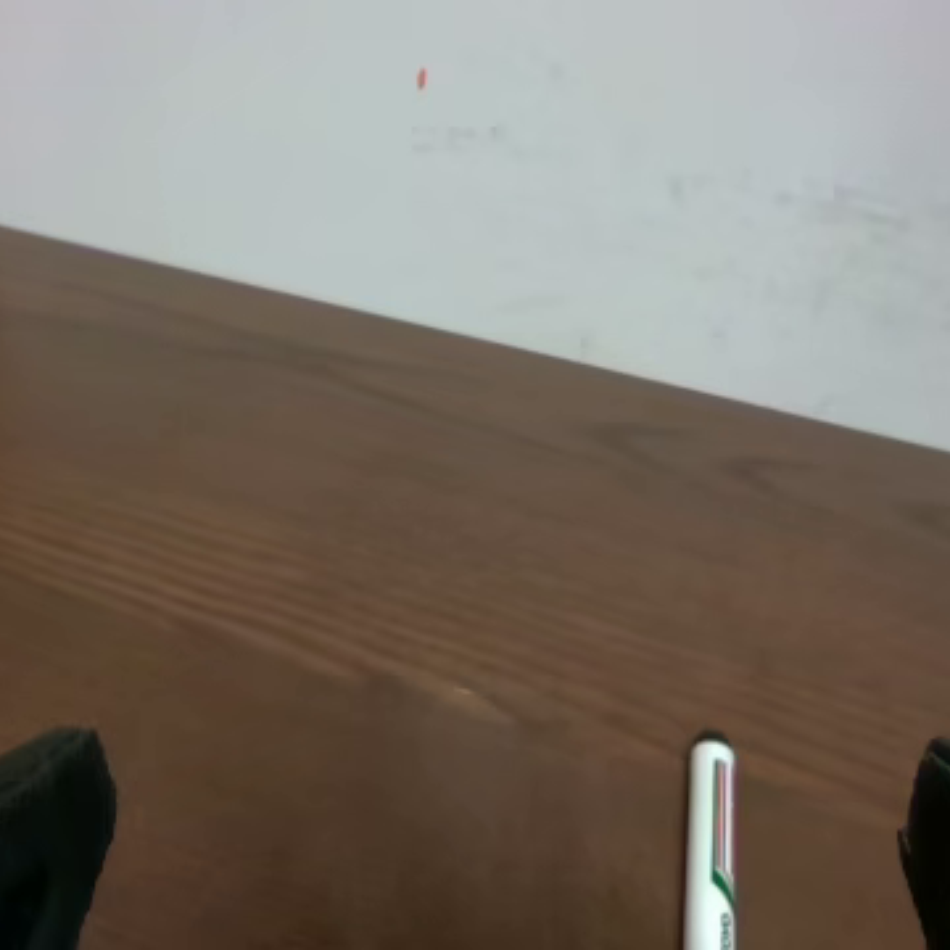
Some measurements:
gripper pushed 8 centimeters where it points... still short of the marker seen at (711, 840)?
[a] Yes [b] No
[a] Yes
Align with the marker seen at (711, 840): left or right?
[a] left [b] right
[b] right
